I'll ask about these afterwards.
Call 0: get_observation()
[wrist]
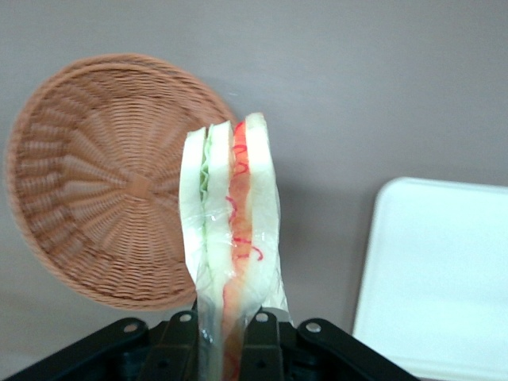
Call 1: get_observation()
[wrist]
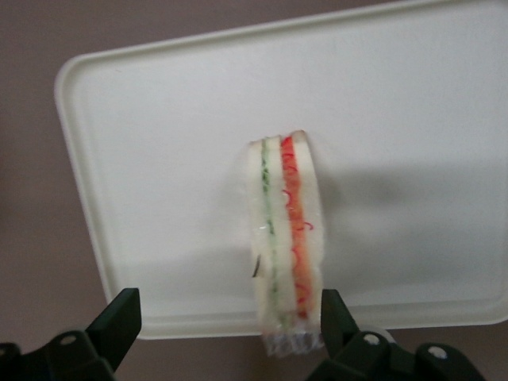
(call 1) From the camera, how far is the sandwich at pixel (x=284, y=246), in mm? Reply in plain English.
The sandwich at pixel (x=284, y=246) sits 195 millimetres from the camera.
